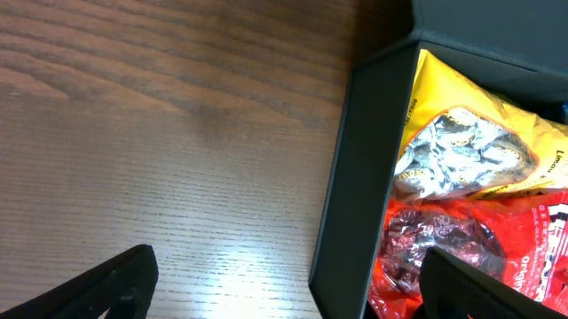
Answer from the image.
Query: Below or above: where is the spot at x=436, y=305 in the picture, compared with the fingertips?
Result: below
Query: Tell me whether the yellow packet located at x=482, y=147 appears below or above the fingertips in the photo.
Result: above
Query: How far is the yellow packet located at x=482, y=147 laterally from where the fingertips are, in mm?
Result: right 120
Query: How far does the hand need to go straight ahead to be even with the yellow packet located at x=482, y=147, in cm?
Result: 8.9
